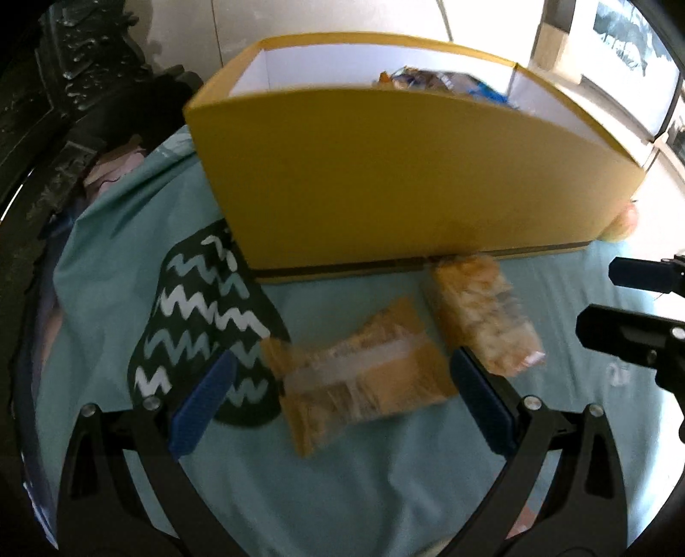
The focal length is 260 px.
From the spot at pixel <513, 364>, how far is the spot at pixel <370, 374> in inches?
3.1

Is the spot at pixel <140, 275> or the snack pack seen at <359, 376> the nearer one?
snack pack seen at <359, 376>

Which is closer: the spot at pixel <470, 236>, the spot at pixel <370, 374>?
spot at pixel <370, 374>

What depth would a depth sensor at the camera report for the spot at pixel <426, 380> in inches?
5.0

Give an estimate of the distance between the snack pack seen at <359, 376> and the spot at pixel <446, 191>. Report lengths in inches.
3.7

Give me the range from the camera to the spot at pixel <446, 191>. Report lengths in inches.
4.4

